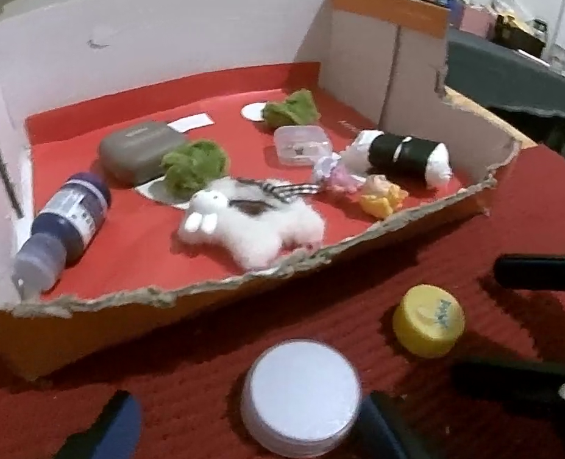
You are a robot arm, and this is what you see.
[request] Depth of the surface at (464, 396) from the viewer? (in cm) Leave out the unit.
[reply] 12.2
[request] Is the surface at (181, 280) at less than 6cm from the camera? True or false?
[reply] false
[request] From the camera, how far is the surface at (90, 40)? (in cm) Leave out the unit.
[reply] 21.7
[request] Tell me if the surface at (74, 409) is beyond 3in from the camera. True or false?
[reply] true
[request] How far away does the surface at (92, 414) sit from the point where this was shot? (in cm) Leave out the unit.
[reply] 10.2
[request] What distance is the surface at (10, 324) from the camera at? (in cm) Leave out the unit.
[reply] 8.2
